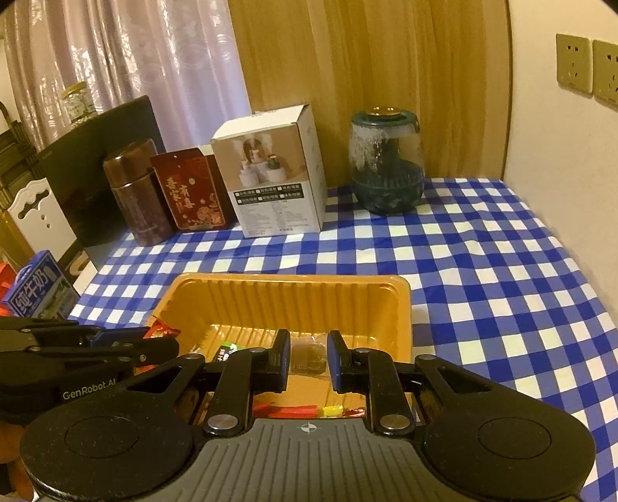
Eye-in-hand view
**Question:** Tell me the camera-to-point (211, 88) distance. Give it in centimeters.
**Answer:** 121.1 cm

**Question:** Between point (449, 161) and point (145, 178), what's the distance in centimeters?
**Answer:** 58.5 cm

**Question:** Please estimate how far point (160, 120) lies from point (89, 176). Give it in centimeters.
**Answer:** 82.8 cm

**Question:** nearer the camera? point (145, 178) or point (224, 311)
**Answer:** point (224, 311)

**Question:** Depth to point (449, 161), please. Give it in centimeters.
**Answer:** 52.9 cm

